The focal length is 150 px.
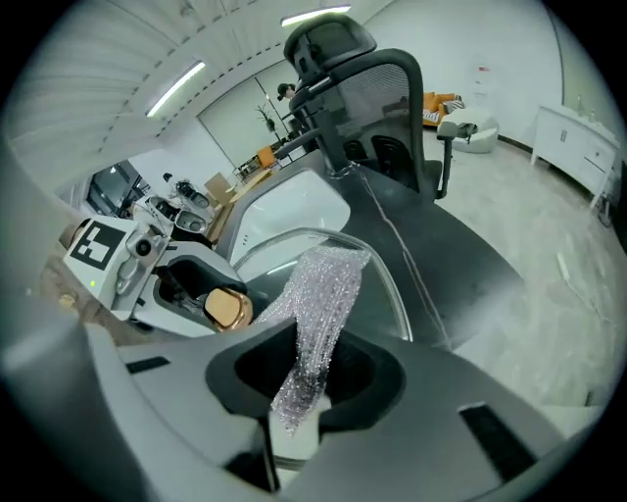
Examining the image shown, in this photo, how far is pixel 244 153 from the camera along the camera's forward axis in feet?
10.914

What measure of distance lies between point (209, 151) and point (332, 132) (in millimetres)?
4382

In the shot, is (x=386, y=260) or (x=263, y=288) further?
(x=263, y=288)

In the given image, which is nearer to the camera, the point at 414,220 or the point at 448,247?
the point at 448,247

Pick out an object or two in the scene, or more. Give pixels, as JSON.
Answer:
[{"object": "silvery scrub cloth", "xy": [322, 304]}]

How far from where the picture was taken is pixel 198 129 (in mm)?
2525

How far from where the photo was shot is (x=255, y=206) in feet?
1.798

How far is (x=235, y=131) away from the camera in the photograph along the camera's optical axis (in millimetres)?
2900

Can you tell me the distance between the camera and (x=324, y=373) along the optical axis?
0.079 meters

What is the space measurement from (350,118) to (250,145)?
3999 millimetres

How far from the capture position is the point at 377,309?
12.5cm

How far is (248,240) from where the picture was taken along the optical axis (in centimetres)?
44.1

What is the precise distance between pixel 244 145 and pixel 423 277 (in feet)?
14.699

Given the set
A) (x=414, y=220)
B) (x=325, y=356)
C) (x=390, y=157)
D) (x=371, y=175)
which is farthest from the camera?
(x=390, y=157)

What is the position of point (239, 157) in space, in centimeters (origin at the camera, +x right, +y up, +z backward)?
(-193.9, 241.2, -335.5)

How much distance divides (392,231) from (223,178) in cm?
429.8

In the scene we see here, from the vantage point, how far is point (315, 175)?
429mm

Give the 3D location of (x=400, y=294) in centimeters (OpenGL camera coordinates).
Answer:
(8.4, -4.5, -12.6)
